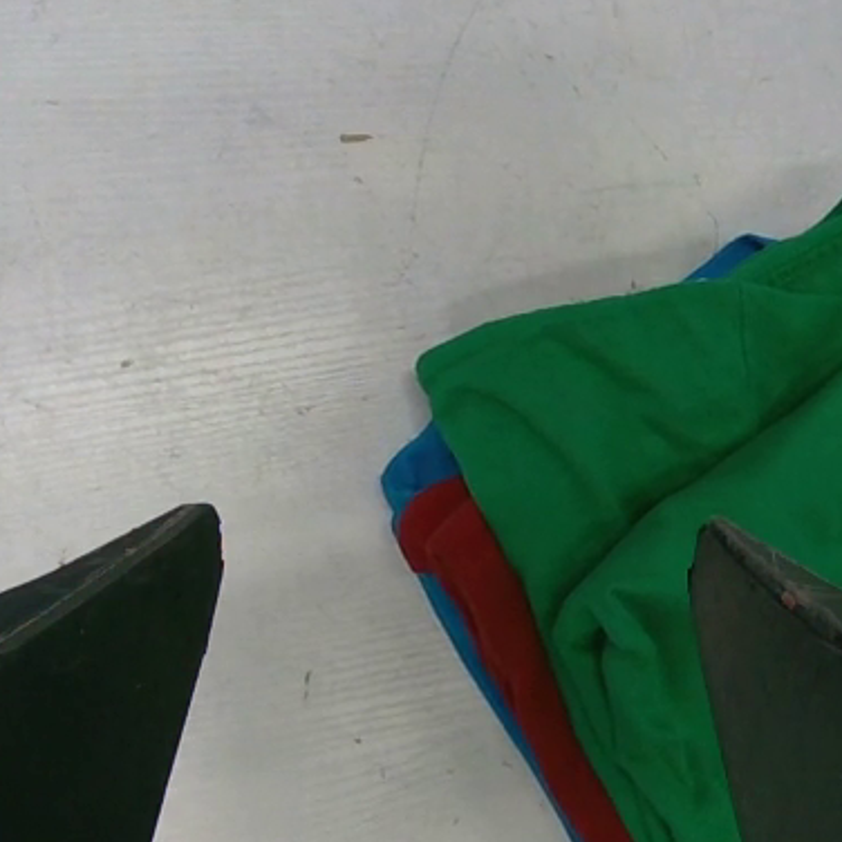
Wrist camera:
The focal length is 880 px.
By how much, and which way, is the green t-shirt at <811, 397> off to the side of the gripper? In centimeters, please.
right 11.4 cm

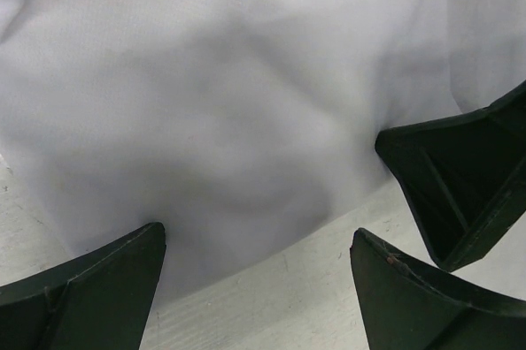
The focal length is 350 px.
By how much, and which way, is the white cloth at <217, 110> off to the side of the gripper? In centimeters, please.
left 1.7 cm

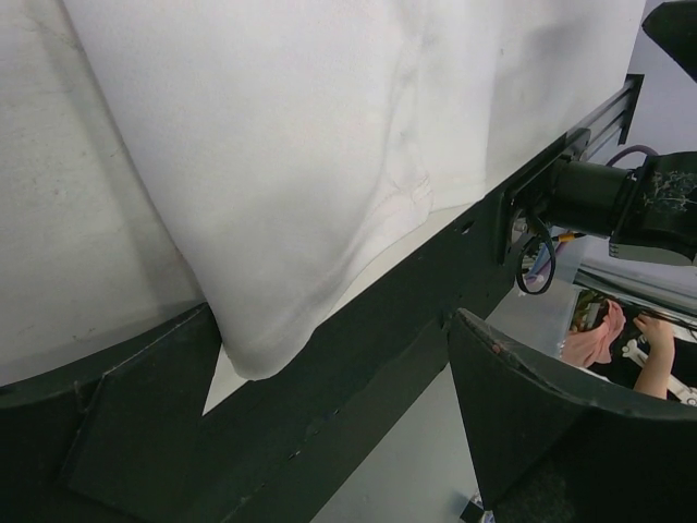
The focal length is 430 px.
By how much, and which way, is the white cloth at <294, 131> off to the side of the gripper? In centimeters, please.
left 1.4 cm

